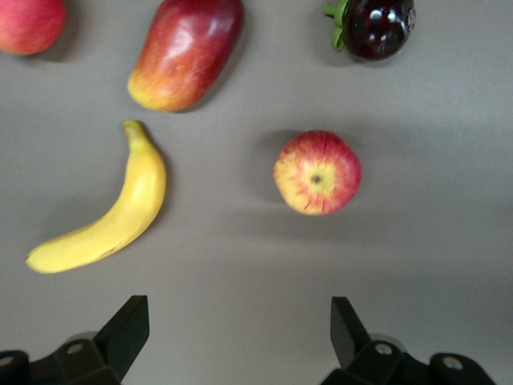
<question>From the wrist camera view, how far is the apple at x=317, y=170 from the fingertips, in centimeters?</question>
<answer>approx 14 centimeters</answer>
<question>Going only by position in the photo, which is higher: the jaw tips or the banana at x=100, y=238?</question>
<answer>In the photo, the banana at x=100, y=238 appears higher than the jaw tips.</answer>
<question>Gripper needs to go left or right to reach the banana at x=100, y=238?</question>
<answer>Hmm, left.</answer>
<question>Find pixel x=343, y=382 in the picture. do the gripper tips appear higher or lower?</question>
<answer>In the picture, the gripper tips appear higher than pixel x=343, y=382.</answer>
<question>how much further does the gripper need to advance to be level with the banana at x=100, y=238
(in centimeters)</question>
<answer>Estimated 14 centimeters.</answer>
